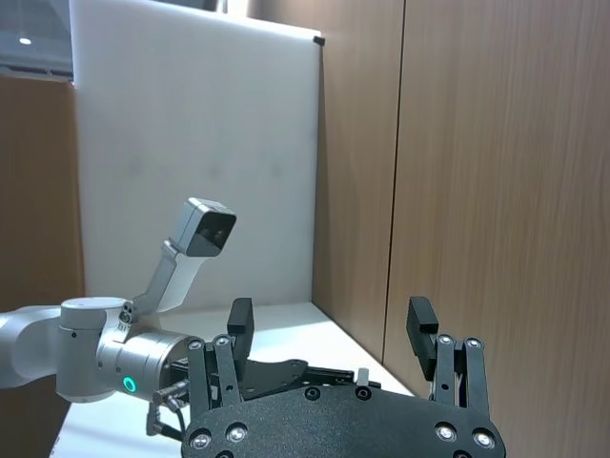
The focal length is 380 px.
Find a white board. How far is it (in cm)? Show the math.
Pixel: (197, 100)
Edge pixels: (79, 153), (315, 153)
Span in pixels = 315 - 79 = 236 px
True span: about 51.9 cm
Depth = focal length * true span / span in pixels = 380 * 51.9 / 236 = 83.6 cm
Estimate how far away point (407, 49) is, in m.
0.58
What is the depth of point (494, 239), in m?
0.44
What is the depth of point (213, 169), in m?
0.86
